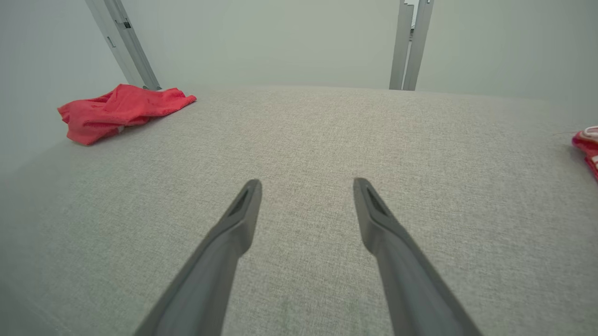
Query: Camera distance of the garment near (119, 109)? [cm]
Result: Approximately 35.8 centimeters.
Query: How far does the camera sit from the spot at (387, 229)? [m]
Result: It's about 0.079 meters away.
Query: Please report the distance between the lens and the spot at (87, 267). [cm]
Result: About 20.8 centimeters from the camera.
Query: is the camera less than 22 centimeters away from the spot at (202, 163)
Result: nope
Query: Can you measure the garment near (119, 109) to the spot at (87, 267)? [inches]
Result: 10.0 inches
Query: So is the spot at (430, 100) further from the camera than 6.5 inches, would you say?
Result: yep
